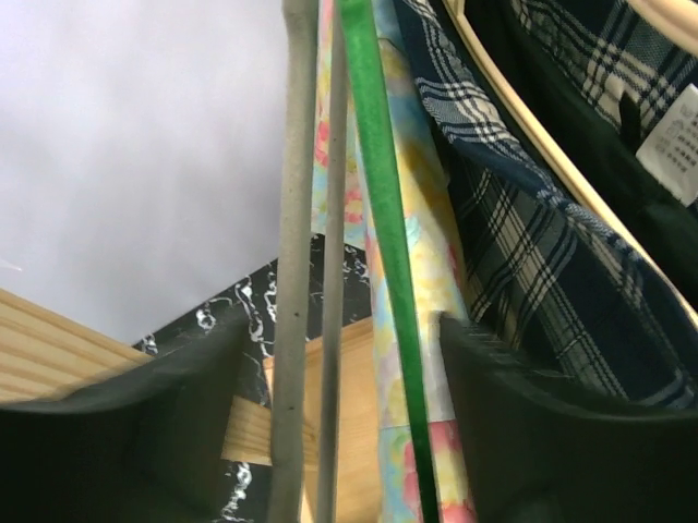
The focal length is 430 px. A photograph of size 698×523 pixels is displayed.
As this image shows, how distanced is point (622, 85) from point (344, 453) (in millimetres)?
467

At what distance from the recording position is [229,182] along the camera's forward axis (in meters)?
0.517

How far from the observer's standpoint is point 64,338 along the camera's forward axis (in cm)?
18.6

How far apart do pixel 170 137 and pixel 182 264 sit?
0.661ft

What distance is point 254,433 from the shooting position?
34.4cm

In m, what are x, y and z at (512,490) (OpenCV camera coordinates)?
(0.030, 0.042, 0.079)

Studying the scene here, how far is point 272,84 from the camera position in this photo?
44.7 cm

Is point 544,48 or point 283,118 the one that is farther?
point 283,118

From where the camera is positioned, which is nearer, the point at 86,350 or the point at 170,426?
the point at 170,426

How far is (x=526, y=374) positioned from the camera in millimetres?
89

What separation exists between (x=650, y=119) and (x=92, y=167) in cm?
45.1

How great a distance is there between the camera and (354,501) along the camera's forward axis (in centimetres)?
47.9

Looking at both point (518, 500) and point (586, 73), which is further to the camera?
point (586, 73)

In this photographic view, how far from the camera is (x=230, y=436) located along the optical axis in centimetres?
11.6

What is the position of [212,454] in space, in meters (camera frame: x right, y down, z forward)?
(-0.033, 0.045, 0.100)

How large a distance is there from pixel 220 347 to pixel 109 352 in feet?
0.459

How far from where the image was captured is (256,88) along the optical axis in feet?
1.453
